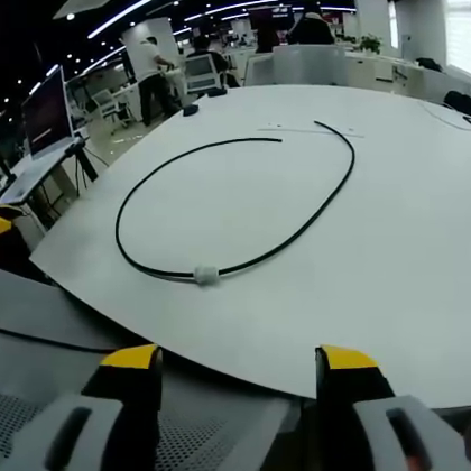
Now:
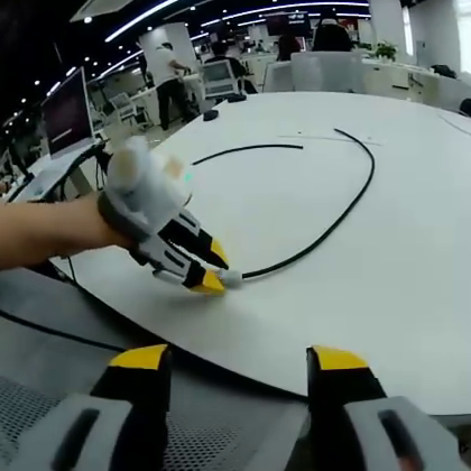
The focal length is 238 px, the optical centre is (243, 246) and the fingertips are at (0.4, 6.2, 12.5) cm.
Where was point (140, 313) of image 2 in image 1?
[124, 314]
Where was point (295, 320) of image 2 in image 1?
[277, 315]
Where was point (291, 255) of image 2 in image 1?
[269, 248]
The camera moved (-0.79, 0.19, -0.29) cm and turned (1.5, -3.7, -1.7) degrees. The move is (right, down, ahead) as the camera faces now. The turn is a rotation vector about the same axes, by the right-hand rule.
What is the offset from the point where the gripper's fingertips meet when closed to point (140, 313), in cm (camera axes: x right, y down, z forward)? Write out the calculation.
Match in image 1: (124, 314)
Lens distortion: too large to triangulate
Estimated depth ≈ 30.7 cm
Right of the camera ≈ -14.6 cm
Down from the camera ≈ 9.6 cm
From the fingertips = (right, down, depth) - fingertips = (-14.6, 9.6, 30.7) - (0.4, 6.2, 12.5) = (-15.0, 3.4, 18.2) cm
Between the fingers? no
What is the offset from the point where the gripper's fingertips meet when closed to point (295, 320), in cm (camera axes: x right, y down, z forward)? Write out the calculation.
Match in image 1: (277, 315)
Lens distortion: small
Corrected for the turn = (277, 315) rotated by (-1.5, 3.7, 1.7) degrees = (291, 324)
Shift in x = 291 - 295 = -4 px, too small to triangulate
Estimated depth ≈ 25.8 cm
Right of the camera ≈ 6.0 cm
Down from the camera ≈ 8.4 cm
From the fingertips = (right, down, depth) - fingertips = (6.0, 8.4, 25.8) - (0.4, 6.2, 12.5) = (5.6, 2.2, 13.3) cm
Between the fingers? no
